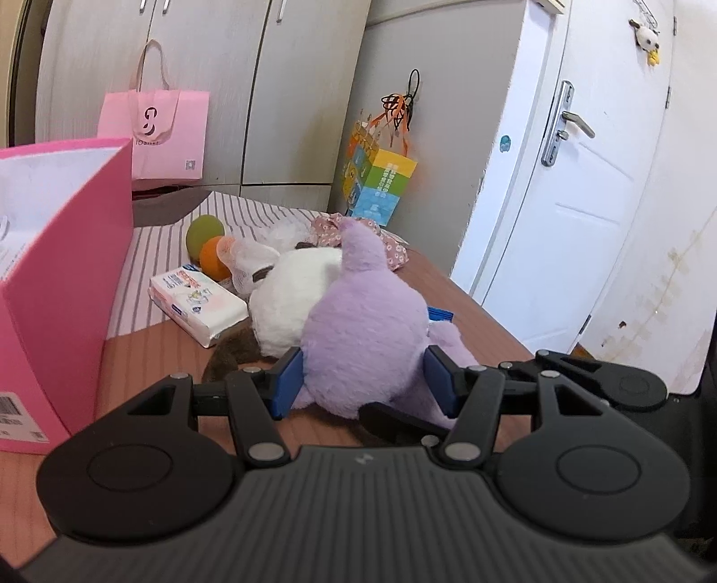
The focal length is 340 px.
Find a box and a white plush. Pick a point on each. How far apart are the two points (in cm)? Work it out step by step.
Box: pixel (185, 294), depth ≈ 22.0 cm
White plush: pixel (300, 278), depth ≈ 20.2 cm
Gap in the image plane ≈ 9.2 cm
Depth gap = 22.0 − 20.2 = 1.8 cm
Distance = √(gap in the image plane² + depth gap²) = √(9.2² + 1.8²) = 9.4 cm
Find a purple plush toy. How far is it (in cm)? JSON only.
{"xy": [367, 337], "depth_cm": 14.7}
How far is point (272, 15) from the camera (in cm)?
75.4
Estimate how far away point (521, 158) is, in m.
0.638
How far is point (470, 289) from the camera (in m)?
0.792
